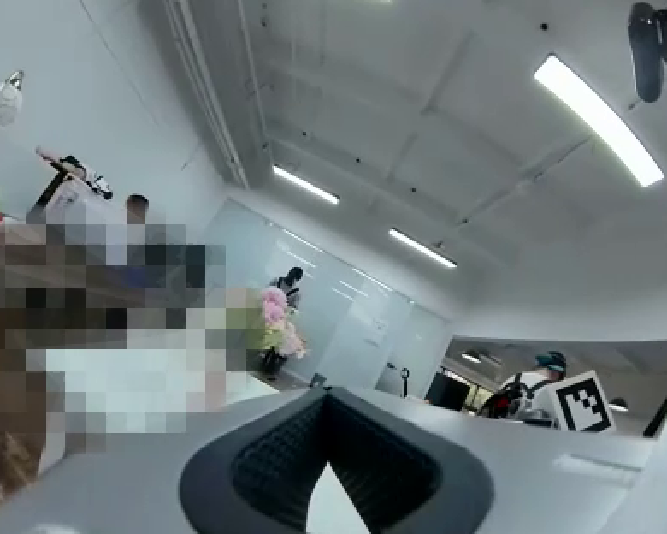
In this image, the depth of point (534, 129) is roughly 7 feet.
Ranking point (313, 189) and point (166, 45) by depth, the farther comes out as point (313, 189).
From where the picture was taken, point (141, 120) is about 8 feet away.
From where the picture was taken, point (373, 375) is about 15 feet away.
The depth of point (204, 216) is 15 feet.
